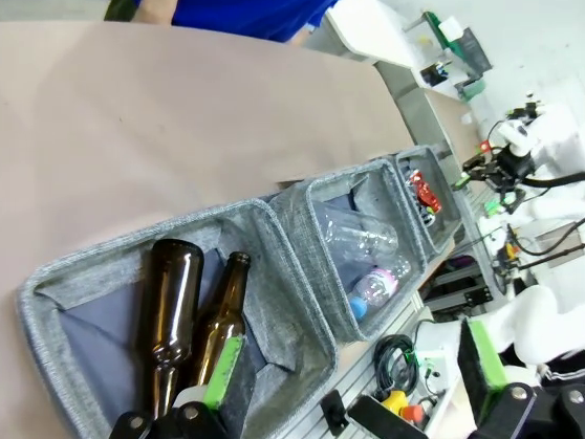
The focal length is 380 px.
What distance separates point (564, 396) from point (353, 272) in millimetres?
562

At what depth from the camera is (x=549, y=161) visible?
2.410 ft

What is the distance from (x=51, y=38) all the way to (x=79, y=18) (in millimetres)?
1523

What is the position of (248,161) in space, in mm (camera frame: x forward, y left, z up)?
(554, 64, 85)

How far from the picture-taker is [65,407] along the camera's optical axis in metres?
0.205

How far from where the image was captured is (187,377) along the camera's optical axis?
33.5 cm

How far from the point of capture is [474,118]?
8.229 ft

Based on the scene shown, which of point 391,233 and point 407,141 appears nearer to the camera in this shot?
point 391,233

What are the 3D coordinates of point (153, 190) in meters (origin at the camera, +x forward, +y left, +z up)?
(0.423, 0.161, 0.035)

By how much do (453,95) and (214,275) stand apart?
2.403m

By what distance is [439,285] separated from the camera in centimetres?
243.4

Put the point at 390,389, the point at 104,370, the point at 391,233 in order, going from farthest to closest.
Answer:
the point at 390,389 > the point at 391,233 > the point at 104,370

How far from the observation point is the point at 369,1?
4.694 feet

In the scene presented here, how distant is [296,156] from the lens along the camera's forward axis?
0.643 meters

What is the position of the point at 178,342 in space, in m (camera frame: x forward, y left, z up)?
(0.329, 0.106, -0.113)

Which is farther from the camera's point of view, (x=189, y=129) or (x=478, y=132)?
(x=478, y=132)

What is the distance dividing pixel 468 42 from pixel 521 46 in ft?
3.185

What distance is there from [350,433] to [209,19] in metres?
0.858

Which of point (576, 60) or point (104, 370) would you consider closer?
point (104, 370)

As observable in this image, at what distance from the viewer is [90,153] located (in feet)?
1.238

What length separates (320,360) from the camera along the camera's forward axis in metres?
0.429

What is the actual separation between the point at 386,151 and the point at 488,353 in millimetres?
859

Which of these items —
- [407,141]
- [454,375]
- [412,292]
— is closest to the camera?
[412,292]
